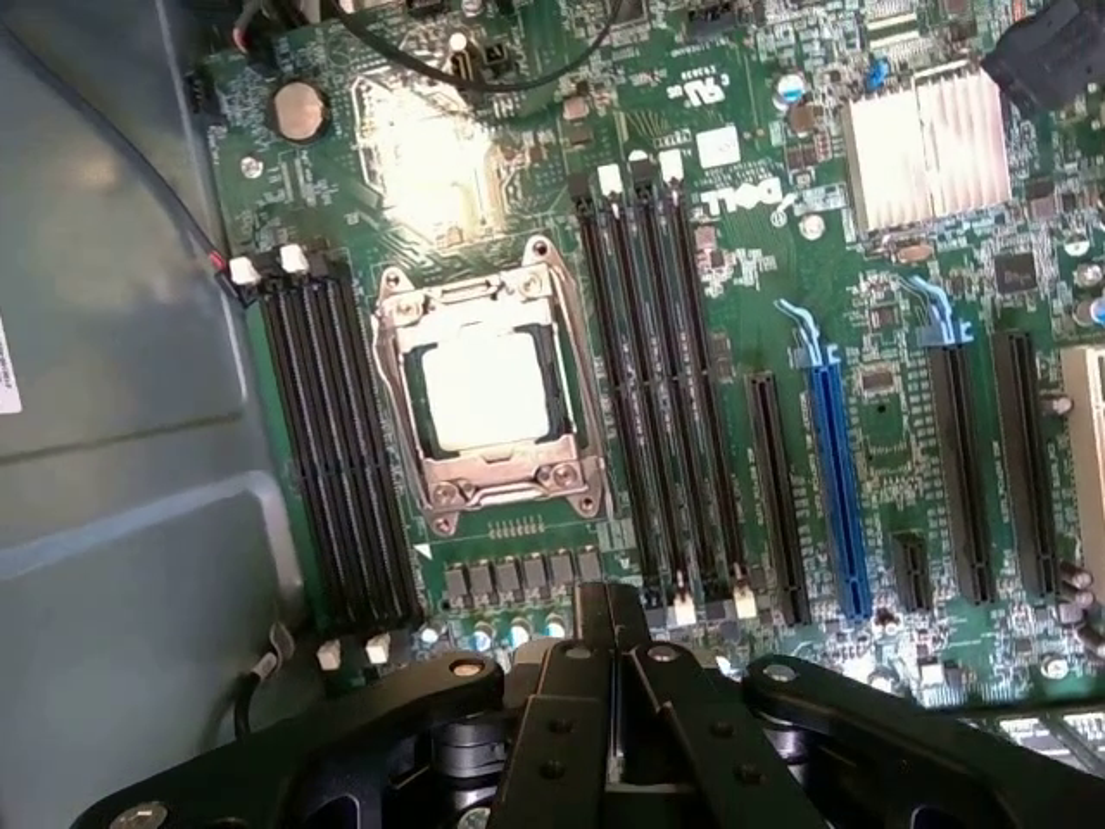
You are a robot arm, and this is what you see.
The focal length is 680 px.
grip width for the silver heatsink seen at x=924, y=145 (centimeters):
4.7
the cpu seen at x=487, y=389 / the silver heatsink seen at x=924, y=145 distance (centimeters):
16.4
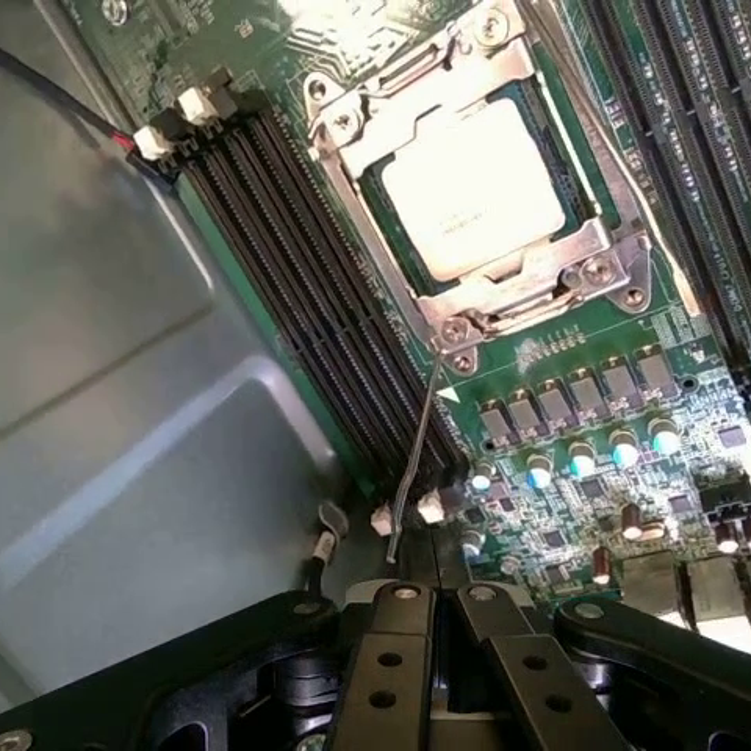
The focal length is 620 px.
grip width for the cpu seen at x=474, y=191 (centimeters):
4.2
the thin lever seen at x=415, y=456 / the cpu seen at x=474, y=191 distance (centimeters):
9.0
